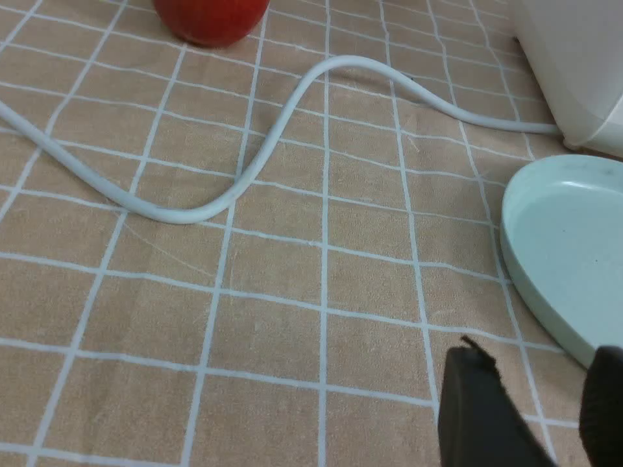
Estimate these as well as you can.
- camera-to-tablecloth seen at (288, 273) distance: 0.265 m.
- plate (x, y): (611, 246)
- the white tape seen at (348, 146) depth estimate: Not in view.
